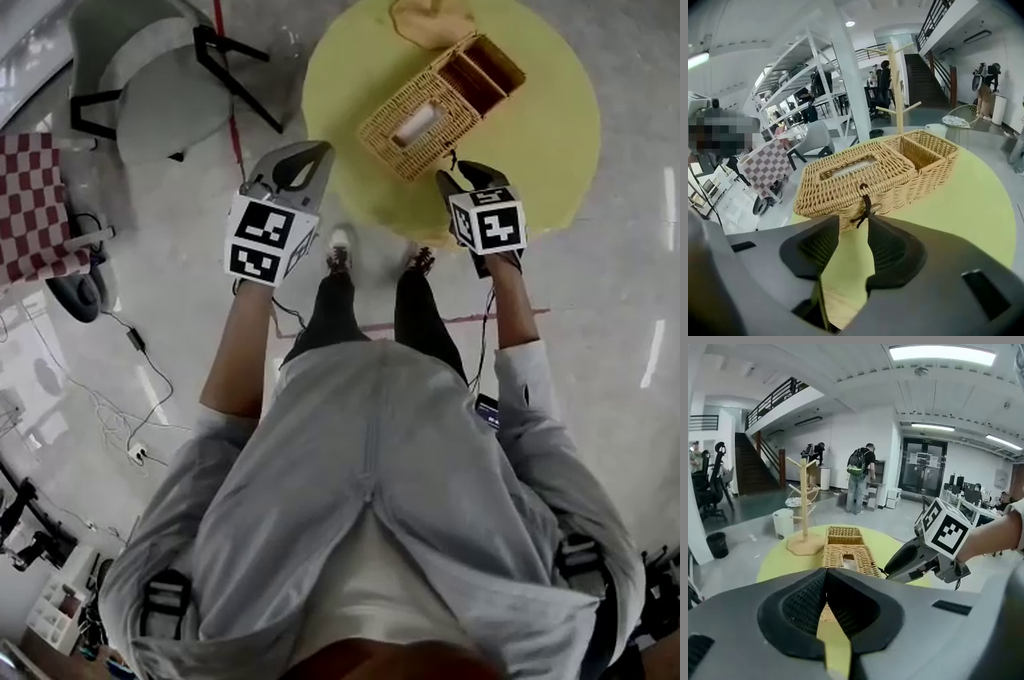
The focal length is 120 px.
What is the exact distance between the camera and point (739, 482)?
6.626 ft

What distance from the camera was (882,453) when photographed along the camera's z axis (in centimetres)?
308.3

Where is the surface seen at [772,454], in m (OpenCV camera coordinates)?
(-2.960, -2.158, 3.419)

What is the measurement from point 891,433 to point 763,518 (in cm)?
346.8

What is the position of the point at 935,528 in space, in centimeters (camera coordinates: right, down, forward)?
(13.0, 2.7, 18.8)

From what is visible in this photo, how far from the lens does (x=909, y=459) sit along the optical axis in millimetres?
4960

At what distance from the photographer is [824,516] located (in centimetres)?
248.6

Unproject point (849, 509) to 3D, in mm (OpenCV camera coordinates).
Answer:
(-148, -57, 2887)

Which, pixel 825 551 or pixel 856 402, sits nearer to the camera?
pixel 825 551

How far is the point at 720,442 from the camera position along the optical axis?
760 millimetres

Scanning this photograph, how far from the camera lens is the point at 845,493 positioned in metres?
3.505

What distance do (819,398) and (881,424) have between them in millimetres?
1688

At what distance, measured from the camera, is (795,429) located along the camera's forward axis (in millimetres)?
3703

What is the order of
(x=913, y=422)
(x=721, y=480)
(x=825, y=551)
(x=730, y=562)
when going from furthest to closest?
(x=913, y=422) → (x=721, y=480) → (x=730, y=562) → (x=825, y=551)

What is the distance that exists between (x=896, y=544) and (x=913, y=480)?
5380 mm

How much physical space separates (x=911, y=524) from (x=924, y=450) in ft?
12.418

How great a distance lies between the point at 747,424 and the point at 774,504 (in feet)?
19.311

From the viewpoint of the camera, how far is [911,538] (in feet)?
7.074

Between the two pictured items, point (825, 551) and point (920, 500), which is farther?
point (920, 500)

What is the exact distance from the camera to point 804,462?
0.356 m

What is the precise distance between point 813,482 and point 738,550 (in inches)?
115.50

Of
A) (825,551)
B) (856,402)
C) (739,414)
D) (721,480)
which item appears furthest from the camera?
(739,414)

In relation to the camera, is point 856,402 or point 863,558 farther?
point 856,402
